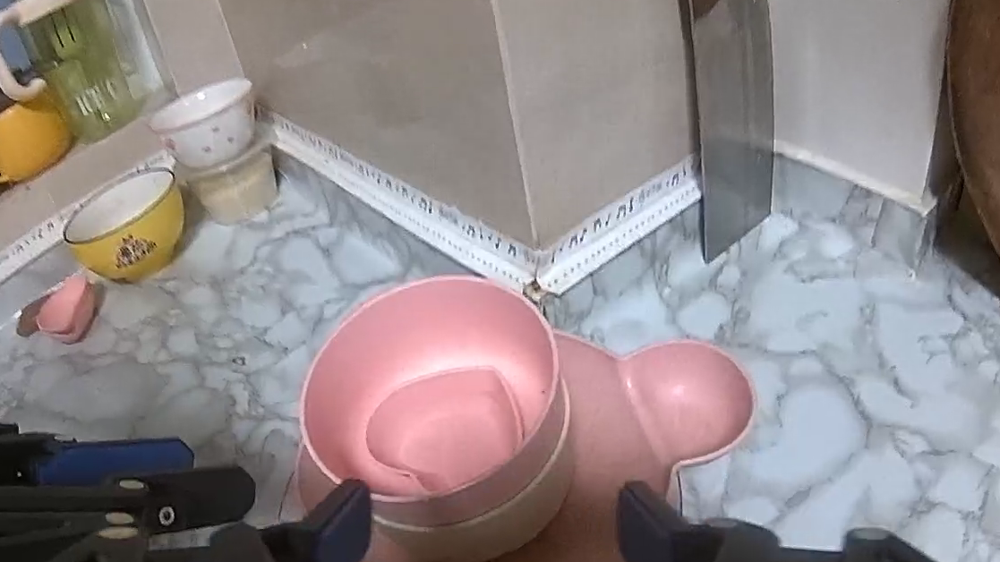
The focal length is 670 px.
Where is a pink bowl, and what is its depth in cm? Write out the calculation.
Location: (457, 353)
Edge pixels: (302, 425), (560, 380)
Apparent size = √((560 - 302)² + (425 - 380)²) = 262 px
True size ≈ 11.1 cm
Distance from the camera = focal length × true size / apparent size = 670 × 11.1 / 262 = 28.4 cm
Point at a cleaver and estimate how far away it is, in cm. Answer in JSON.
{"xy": [726, 25], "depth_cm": 37.7}
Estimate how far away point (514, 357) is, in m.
0.30
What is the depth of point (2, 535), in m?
0.11
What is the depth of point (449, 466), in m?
0.30
